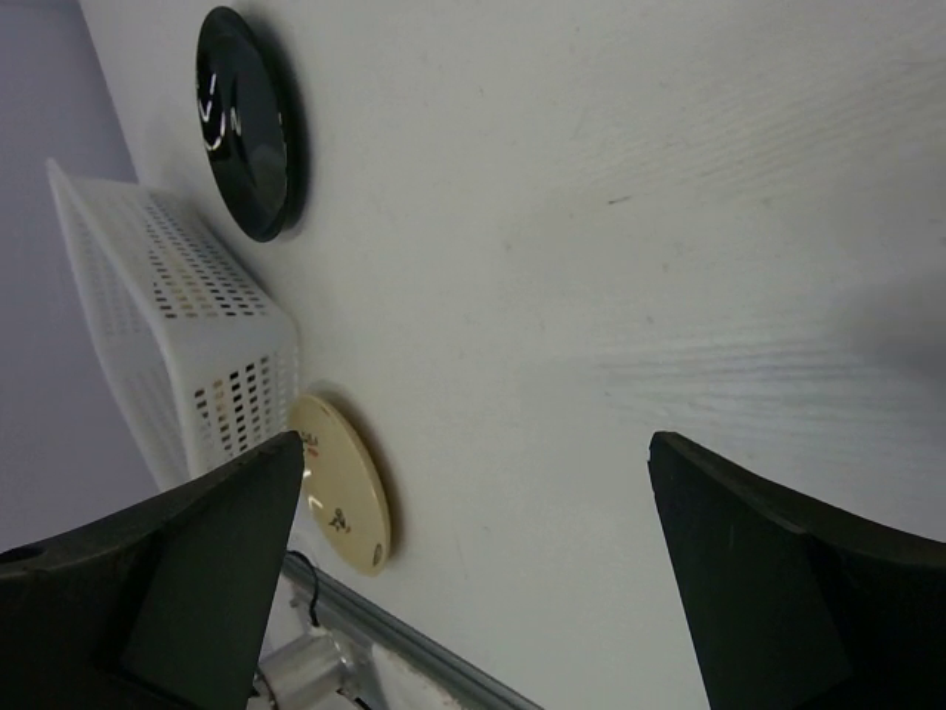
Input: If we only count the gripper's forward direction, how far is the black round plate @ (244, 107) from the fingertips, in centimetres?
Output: 32.7
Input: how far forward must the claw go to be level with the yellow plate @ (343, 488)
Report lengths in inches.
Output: 6.1
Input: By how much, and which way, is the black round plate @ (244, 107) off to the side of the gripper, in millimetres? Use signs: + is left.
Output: 163
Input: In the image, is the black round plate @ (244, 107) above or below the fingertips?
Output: above
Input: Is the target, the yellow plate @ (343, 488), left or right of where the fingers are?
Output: left
